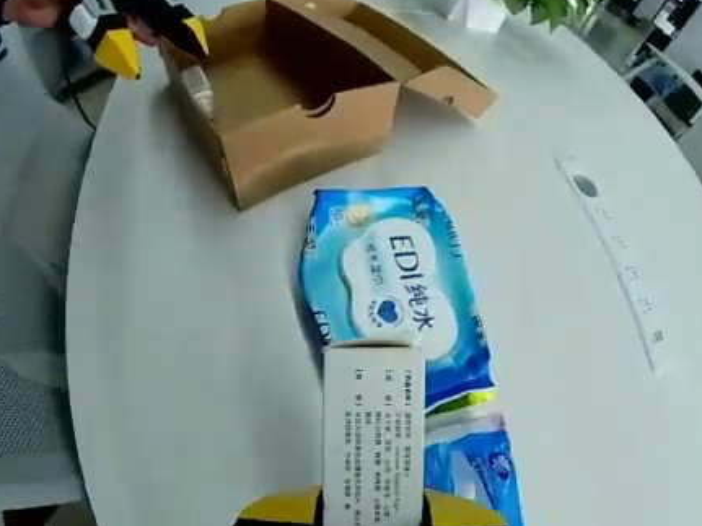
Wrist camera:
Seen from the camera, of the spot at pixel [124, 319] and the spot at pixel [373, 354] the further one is the spot at pixel [124, 319].
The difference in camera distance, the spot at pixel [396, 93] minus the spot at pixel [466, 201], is -53 mm.
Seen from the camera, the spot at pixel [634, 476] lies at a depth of 208 mm.
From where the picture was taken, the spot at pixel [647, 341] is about 280 mm away.
